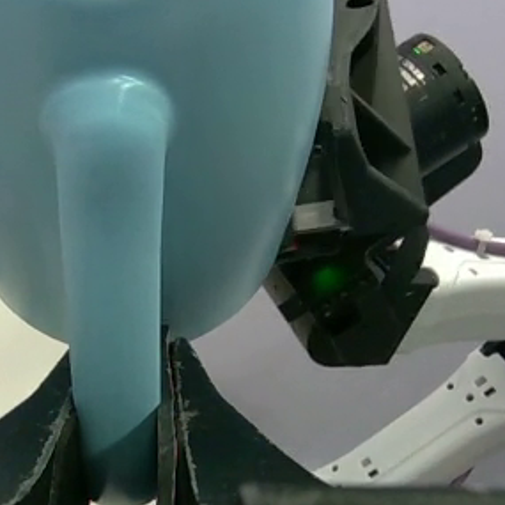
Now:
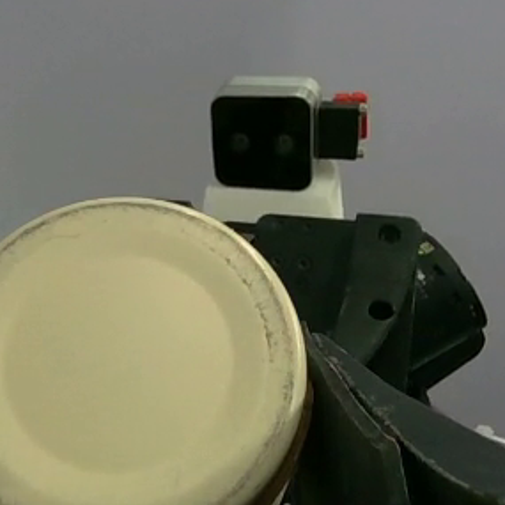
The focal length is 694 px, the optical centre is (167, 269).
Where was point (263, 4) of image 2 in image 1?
out of view
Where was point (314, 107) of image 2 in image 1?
moved
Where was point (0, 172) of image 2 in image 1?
hidden
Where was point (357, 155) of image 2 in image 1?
moved
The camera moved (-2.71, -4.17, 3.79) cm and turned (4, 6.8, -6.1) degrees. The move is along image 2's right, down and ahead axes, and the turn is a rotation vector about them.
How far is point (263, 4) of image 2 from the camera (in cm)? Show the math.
Match in image 1: out of view, so can't triangulate
Depth by eye ≈ 72.6 cm
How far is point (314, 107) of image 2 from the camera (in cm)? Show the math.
Match in image 1: it moved, so can't triangulate
Depth by eye ≈ 26.5 cm
